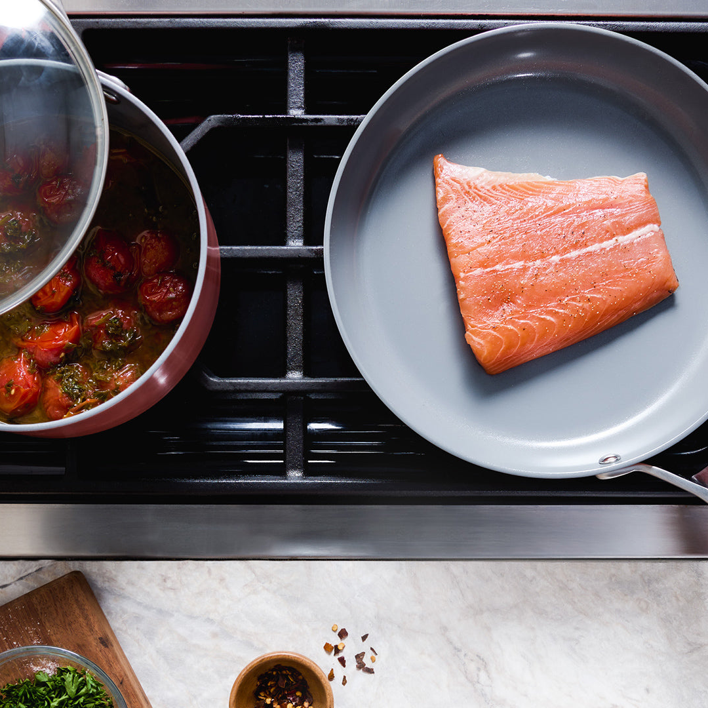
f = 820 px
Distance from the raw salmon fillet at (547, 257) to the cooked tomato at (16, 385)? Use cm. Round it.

37 centimeters

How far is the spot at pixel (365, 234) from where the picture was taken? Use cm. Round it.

60 centimeters

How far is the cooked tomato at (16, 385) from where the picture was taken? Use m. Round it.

0.53 meters

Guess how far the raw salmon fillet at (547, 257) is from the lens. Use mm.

582 millimeters

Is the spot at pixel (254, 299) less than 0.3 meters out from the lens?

no

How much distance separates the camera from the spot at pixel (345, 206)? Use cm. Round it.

58 centimeters

